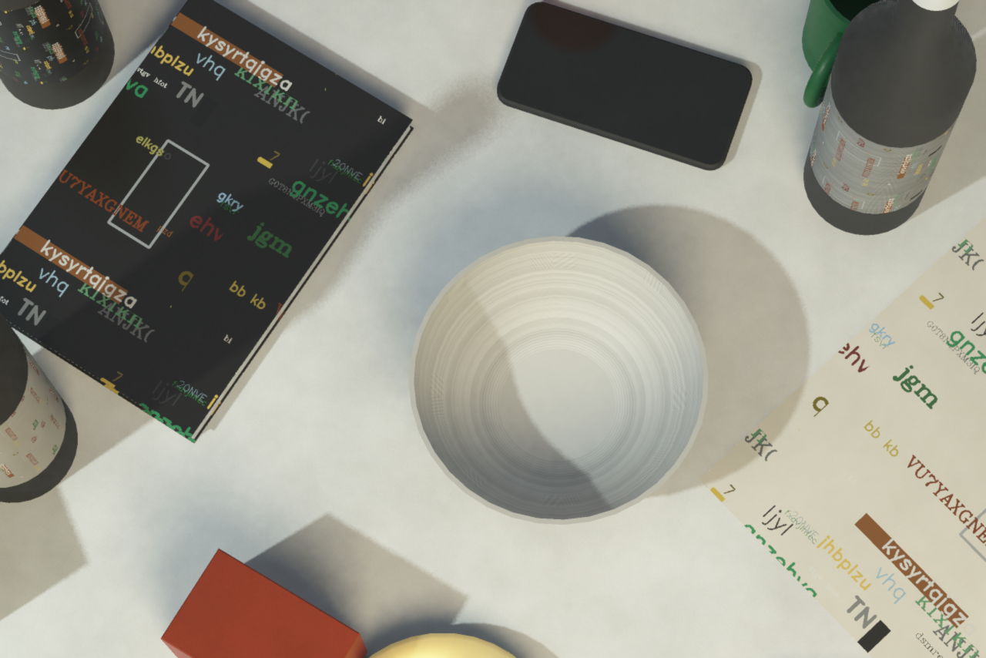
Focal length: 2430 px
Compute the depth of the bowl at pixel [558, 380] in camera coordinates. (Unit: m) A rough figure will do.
1.5
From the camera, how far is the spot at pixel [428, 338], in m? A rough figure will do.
1.4
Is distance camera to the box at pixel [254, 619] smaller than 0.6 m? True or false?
false
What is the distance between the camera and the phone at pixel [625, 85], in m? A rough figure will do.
1.5
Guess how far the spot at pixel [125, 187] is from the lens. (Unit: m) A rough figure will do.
1.5
